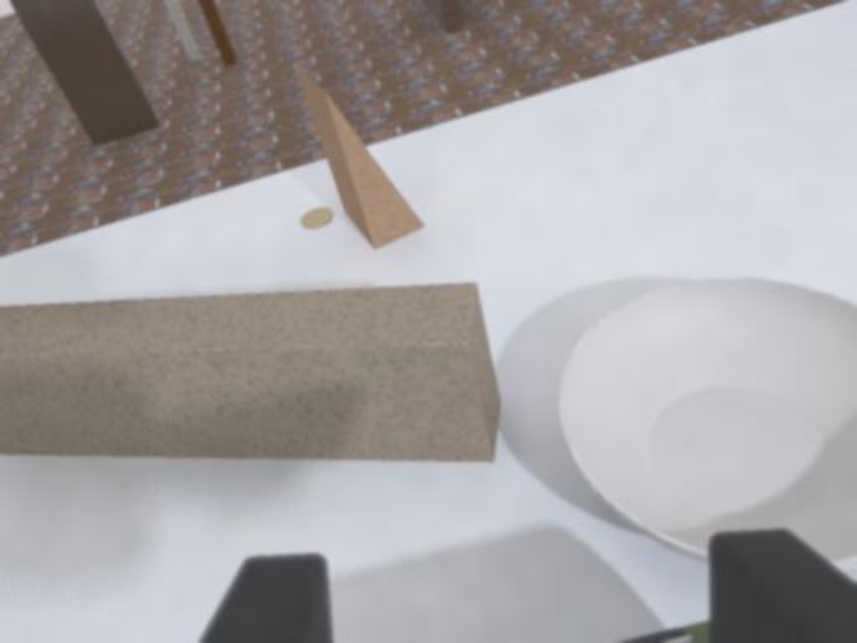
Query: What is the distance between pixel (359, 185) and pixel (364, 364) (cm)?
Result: 14.4 centimetres
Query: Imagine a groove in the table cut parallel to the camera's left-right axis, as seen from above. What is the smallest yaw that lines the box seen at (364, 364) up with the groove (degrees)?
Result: 9 deg
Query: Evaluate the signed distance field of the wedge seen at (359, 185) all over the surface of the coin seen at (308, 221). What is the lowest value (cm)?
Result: 0.7 centimetres
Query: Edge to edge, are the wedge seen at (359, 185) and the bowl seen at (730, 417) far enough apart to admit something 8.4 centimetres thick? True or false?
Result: True
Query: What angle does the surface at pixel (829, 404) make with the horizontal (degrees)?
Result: 28 deg
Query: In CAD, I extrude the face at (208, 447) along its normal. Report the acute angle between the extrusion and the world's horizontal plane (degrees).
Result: 0 deg
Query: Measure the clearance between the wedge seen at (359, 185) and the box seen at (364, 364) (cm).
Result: 10.7 centimetres
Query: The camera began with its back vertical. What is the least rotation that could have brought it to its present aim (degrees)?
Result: 42 deg
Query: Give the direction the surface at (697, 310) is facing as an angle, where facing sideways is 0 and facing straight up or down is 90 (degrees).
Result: 37 deg
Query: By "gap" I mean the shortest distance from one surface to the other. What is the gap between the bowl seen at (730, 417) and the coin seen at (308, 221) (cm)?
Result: 19.6 centimetres
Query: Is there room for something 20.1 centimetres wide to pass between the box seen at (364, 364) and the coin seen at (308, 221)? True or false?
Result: False
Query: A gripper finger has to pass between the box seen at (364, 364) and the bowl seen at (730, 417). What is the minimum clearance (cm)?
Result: 2.6 centimetres
